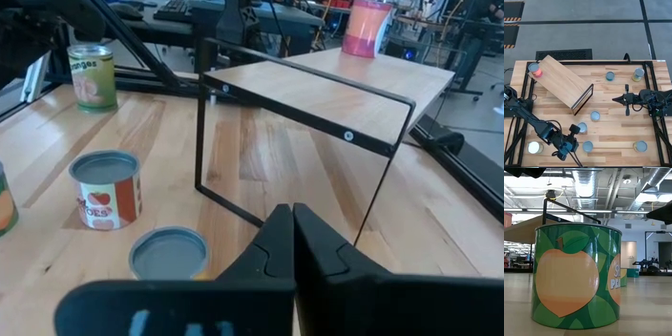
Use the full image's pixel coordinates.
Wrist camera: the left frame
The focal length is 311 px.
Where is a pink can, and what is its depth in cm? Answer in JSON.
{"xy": [368, 25], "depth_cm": 50.0}
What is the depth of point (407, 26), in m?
3.625
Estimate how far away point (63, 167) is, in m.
0.394
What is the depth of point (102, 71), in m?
0.512
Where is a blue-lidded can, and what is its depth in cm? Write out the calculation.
Location: (167, 252)
Edge pixels: (130, 253), (208, 253)
Size in the image = 208 - 130 = 78 px
Real size ≈ 6.4 cm
Depth = focal length × real size / size in the image = 311 × 6.4 / 78 = 25.5 cm
